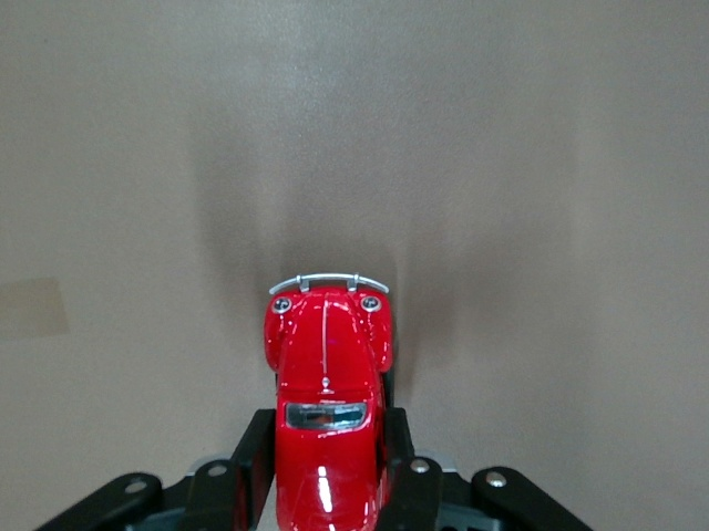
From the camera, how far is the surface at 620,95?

147 millimetres

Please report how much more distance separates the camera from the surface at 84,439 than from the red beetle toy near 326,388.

38 millimetres

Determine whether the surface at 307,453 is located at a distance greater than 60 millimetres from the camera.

Yes

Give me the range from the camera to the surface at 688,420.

166 millimetres

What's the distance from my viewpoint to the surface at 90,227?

161 millimetres

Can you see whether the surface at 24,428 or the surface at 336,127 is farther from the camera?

The surface at 24,428

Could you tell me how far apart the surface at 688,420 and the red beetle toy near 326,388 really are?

143 millimetres

